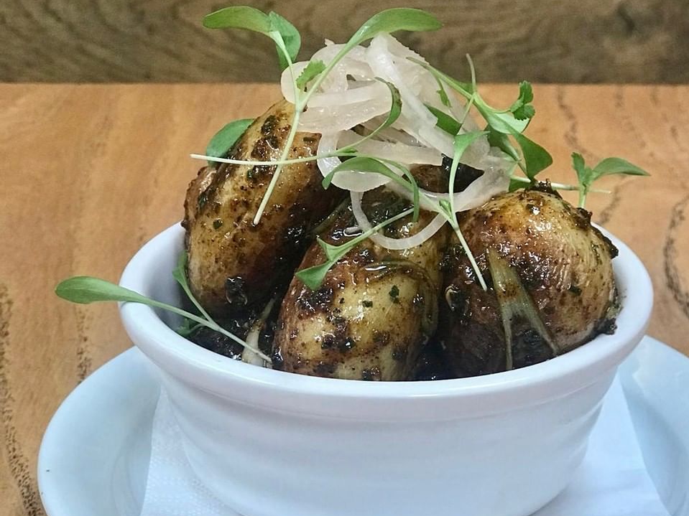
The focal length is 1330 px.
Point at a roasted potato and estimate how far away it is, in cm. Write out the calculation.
Location: (233, 209)
Opposite edges: (211, 313), (292, 109)
Span in pixels = √((292 - 211)² + (313 - 109)²) = 219 px
True span ≈ 5.1 cm
Depth = focal length × true span / span in pixels = 1330 × 5.1 / 219 = 31.0 cm
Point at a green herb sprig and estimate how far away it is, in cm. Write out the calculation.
Location: (291, 50)
Opposite edges: (281, 68), (424, 10)
Span in pixels = √((424 - 281)² + (68 - 10)²) = 154 px
True span ≈ 3.5 cm
Depth = focal length × true span / span in pixels = 1330 × 3.5 / 154 = 30.2 cm
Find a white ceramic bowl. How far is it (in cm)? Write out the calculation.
Location: (381, 427)
Opposite edges: (179, 415), (587, 439)
Span in pixels = √((587 - 179)² + (439 - 415)²) = 409 px
True span ≈ 8.9 cm
Depth = focal length × true span / span in pixels = 1330 × 8.9 / 409 = 28.9 cm
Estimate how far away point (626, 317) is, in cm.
30.3
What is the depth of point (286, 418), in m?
0.28
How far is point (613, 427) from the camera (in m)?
0.35
